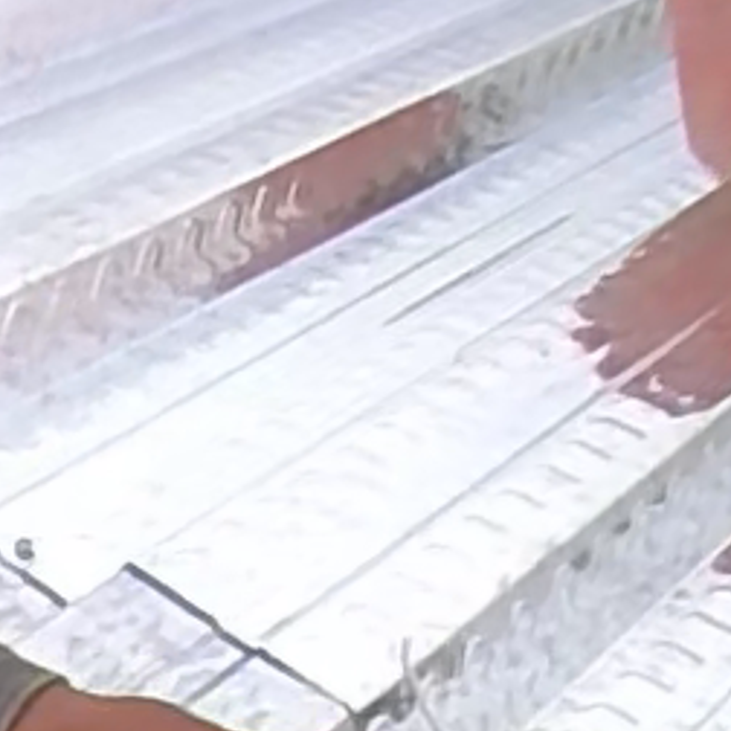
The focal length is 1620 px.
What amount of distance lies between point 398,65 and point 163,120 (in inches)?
5.95

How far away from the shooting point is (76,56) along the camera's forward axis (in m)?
1.145

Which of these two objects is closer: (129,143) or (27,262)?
(27,262)

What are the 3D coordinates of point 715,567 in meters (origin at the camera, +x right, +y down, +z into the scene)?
(0.166, 0.096, 0.761)

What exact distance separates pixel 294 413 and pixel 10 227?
186 millimetres

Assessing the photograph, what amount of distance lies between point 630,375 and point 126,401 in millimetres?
264

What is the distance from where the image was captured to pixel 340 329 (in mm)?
913

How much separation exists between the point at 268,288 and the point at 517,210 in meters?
0.191

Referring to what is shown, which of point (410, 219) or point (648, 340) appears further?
point (410, 219)

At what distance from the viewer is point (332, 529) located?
2.320 feet

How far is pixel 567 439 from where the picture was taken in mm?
756

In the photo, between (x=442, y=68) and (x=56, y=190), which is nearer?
(x=56, y=190)

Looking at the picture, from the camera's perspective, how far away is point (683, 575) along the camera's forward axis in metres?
0.741

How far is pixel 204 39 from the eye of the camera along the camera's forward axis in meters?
1.178

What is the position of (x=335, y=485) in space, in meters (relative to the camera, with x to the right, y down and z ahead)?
(-0.014, 0.054, 0.718)

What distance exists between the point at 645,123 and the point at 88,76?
0.385 meters

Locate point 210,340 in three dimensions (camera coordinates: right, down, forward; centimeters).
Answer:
(-8.6, -1.3, 90.8)

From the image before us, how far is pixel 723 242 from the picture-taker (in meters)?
0.927

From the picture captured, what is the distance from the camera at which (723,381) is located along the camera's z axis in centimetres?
80.6

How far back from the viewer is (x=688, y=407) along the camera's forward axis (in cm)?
78.8

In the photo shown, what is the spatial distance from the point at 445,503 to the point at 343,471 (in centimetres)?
4.8
